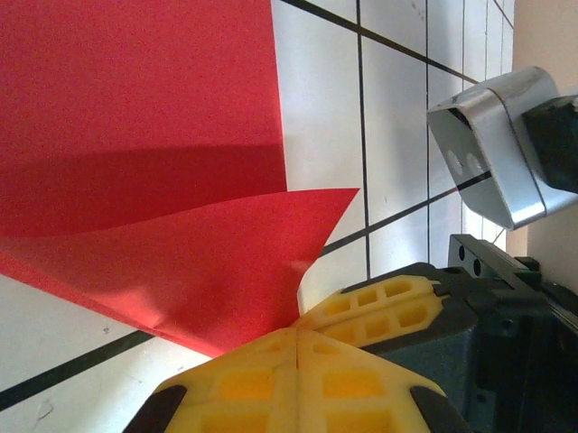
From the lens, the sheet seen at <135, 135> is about 88 mm away.
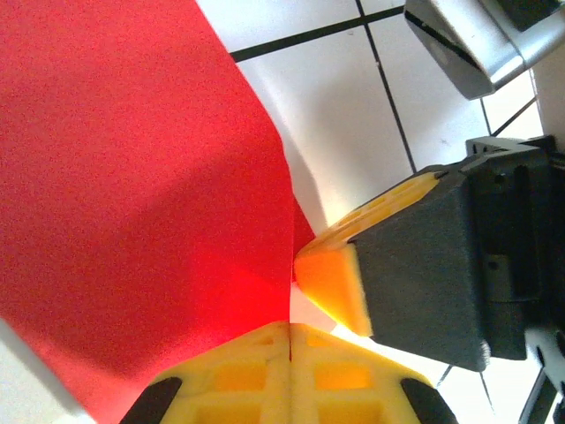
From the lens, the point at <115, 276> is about 105 mm away.
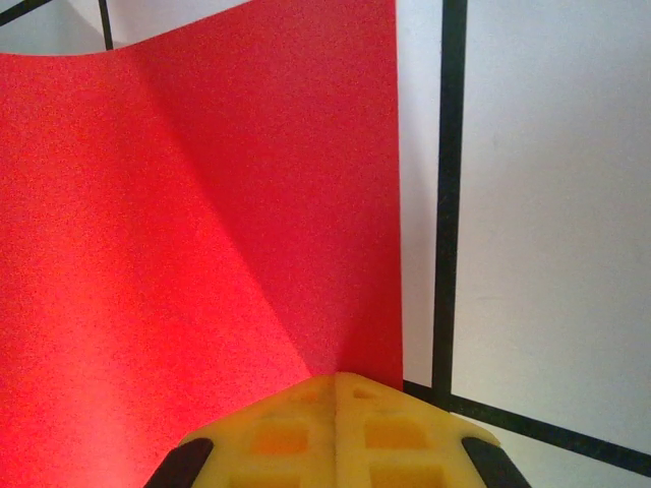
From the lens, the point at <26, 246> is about 158 mm away.
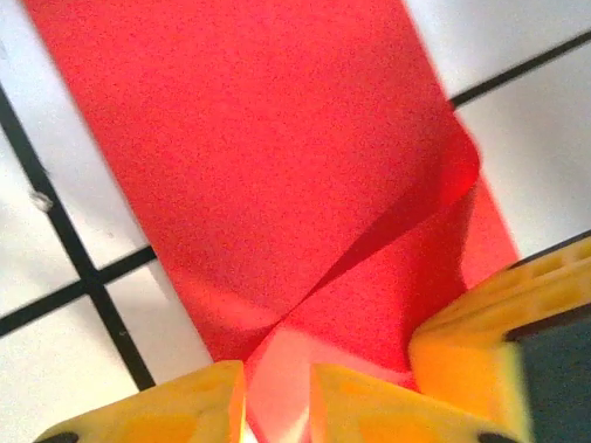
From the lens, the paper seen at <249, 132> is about 117 mm away.
